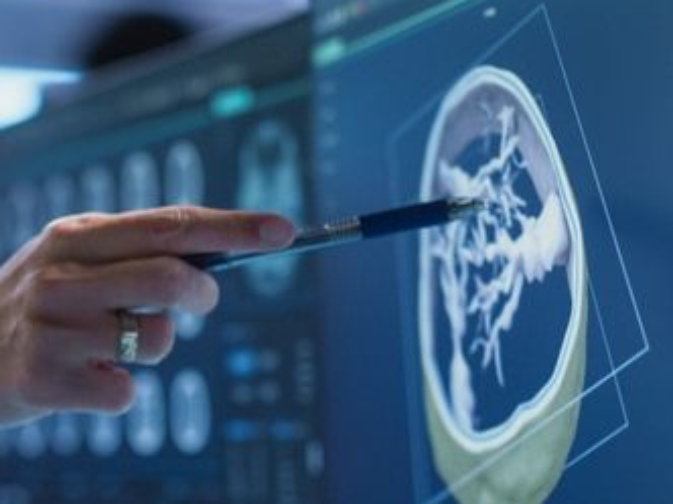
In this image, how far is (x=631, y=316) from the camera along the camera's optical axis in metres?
0.77

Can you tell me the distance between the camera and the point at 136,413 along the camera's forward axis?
1.30 meters

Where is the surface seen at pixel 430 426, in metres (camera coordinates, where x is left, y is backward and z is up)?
(-0.05, -0.92, -0.09)

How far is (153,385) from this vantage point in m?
1.28

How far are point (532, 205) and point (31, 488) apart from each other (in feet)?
2.40

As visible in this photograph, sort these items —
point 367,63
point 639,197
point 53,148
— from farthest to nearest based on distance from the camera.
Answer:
point 53,148
point 367,63
point 639,197

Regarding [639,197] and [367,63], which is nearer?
[639,197]

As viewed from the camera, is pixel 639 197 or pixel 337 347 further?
pixel 337 347

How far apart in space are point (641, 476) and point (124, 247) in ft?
0.92

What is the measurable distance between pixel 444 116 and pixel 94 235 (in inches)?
7.8

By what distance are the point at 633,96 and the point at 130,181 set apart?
64cm

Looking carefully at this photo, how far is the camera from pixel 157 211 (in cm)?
86

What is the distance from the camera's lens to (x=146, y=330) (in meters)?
0.90

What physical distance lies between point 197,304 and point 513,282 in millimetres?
160

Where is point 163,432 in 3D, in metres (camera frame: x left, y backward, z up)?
(0.13, -1.27, -0.14)

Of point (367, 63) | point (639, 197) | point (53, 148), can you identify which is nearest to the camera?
point (639, 197)

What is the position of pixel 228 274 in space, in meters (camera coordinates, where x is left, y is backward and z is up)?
(0.08, -1.19, -0.02)

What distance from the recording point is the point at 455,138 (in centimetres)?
91

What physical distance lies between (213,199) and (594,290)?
1.63ft

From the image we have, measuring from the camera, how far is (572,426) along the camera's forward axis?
32.1 inches

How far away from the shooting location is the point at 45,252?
89 cm

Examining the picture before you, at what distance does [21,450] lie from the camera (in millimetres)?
1457
